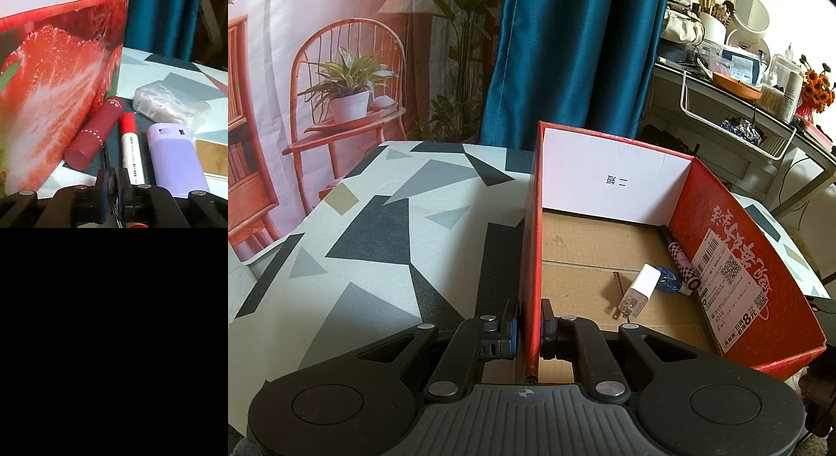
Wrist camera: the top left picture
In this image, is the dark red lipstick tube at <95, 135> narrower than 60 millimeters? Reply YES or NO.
YES
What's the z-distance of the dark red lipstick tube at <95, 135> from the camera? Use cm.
22.1 centimeters
